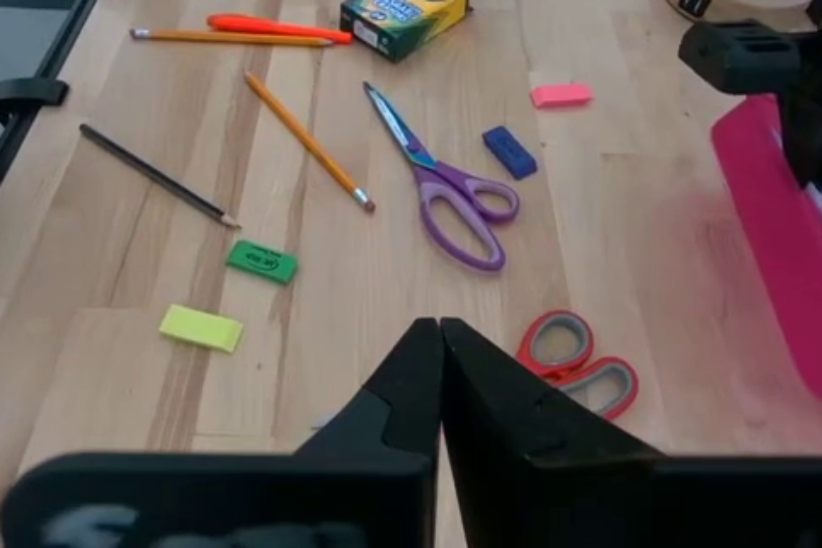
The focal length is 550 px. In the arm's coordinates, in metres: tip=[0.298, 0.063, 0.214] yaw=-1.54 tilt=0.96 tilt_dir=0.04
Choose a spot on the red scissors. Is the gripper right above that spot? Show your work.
Red scissors: at (562, 371)
Where the gripper would land: (402, 516)
Error right in the picture ≈ 0.098 m
Error up in the picture ≈ 0.079 m
Picture right, in the arm's axes = (cos(yaw), sin(yaw)) = (cos(-1.54), sin(-1.54)) = (0.031, -1.000)
Picture up, in the arm's axes = (-sin(yaw), cos(yaw)) = (1.000, 0.031)
Move = error right * picture right + error up * picture up = 0.098 * (0.031, -1.000) + 0.079 * (1.000, 0.031) = (0.082, -0.096) m
Target = tip + move = (0.298, 0.063) + (0.082, -0.096) = (0.380, -0.033) m
Distance to move = sqrt(0.082^2 + (-0.096)^2) = 0.126 m
Lined up (within 0.02 m)? 0.126 >= 0.02, so no
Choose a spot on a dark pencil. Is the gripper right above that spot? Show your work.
Dark pencil: at (101, 140)
Where the gripper would land: (402, 516)
Error right in the picture ≈ -0.235 m
Error up in the picture ≈ 0.265 m
Picture right, in the arm's axes = (cos(yaw), sin(yaw)) = (cos(-1.54), sin(-1.54)) = (0.031, -1.000)
Picture up, in the arm's axes = (-sin(yaw), cos(yaw)) = (1.000, 0.031)
Move = error right * picture right + error up * picture up = -0.235 * (0.031, -1.000) + 0.265 * (1.000, 0.031) = (0.258, 0.243) m
Target = tip + move = (0.298, 0.063) + (0.258, 0.243) = (0.556, 0.306) m
Distance to move = sqrt(0.258^2 + 0.243^2) = 0.354 m
Lined up (within 0.02 m)? 0.354 >= 0.02, so no
